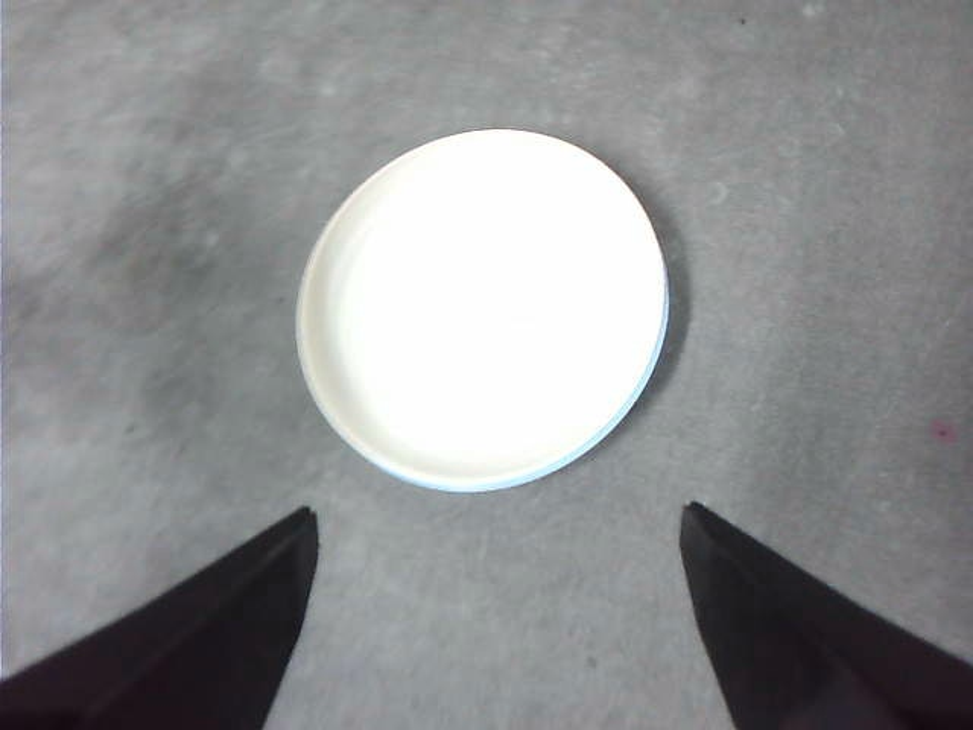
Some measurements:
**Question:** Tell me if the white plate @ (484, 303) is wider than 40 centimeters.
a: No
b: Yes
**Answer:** a

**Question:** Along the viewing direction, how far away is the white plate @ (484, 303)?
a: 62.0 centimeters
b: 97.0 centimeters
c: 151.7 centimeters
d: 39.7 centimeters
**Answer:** d

